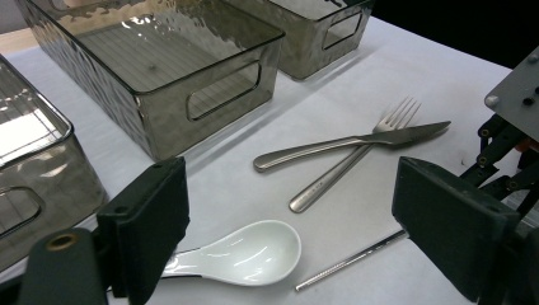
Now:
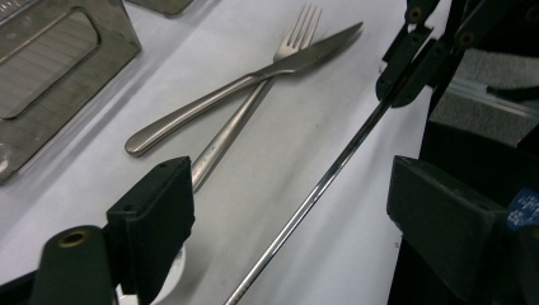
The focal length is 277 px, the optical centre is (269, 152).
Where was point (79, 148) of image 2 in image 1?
[218, 153]
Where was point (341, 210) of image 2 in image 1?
[421, 264]
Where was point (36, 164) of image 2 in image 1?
[186, 156]
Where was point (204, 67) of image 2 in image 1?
[317, 122]
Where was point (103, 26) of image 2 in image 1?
[263, 75]
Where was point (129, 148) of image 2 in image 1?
[256, 163]
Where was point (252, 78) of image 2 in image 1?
[356, 139]
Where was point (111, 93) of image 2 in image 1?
[246, 121]
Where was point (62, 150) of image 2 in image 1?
[205, 152]
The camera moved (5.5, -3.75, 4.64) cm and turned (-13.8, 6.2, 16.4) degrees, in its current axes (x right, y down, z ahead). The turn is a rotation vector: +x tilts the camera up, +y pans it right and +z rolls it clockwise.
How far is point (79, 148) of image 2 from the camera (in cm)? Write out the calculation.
Same point in image 1: (218, 153)
Lens distortion: small
Without the rotation = (218, 153) rotated by (13.8, -6.2, -16.4) degrees = (178, 105)
Shift in x = 178 - 79 = 99 px
Pixels from centre = 178 - 269 = -91 px
Depth = (focal length * move right - pixels from centre * move ahead) / shift = (277 * 5.5 - (-91) * 4.64) / 99 = (1523.5 - (-422.24)) / 99 = 1945.74 / 99 = 19.7 cm
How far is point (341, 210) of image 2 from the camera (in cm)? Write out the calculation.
Same point in image 1: (421, 264)
Lens distortion: small
Without the rotation = (421, 264) rotated by (13.8, -6.2, -16.4) degrees = (392, 151)
Shift in y = 151 - 210 = -59 px
Pixels from centre = 151 - 152 = -1 px
Depth = (focal length * move down - pixels from centre * move ahead) / shift = (277 * (-3.75) - (-1) * 4.64) / (-59) = (-1038.75 - (-4.64)) / (-59) = -1034.11 / (-59) = 17.5 cm
